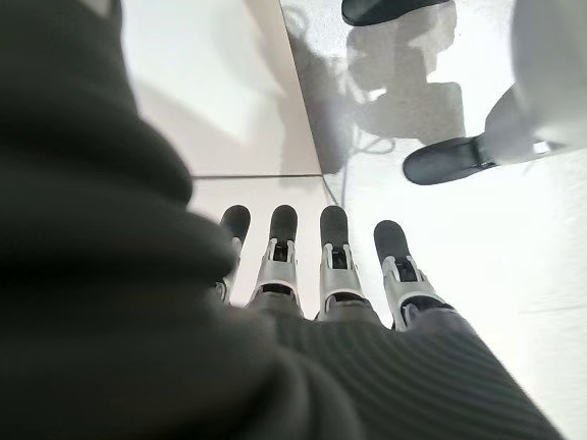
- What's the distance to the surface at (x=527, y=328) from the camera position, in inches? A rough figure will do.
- Around 21 in.
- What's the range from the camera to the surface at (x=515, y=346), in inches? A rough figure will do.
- I'd say 21 in.
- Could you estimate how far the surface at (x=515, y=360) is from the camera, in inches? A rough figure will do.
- Close to 21 in.
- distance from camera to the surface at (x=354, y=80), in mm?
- Depth: 562 mm.
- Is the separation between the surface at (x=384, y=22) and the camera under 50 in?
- yep
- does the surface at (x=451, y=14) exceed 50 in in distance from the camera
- nope
